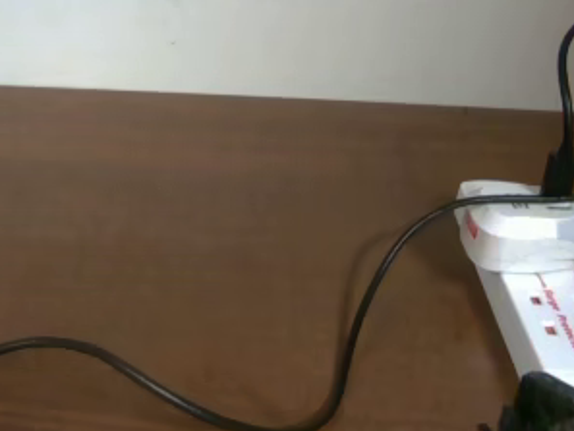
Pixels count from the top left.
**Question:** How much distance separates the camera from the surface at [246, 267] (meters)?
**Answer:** approx. 0.396 m

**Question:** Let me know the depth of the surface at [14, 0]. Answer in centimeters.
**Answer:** approx. 56.4 cm

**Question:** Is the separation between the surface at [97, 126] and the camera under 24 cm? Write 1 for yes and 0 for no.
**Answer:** 0

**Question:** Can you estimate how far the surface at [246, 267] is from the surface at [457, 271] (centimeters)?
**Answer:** approx. 13.2 cm

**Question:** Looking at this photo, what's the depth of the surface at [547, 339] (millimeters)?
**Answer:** approx. 327 mm

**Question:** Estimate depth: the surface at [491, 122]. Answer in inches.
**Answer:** approx. 24.0 in

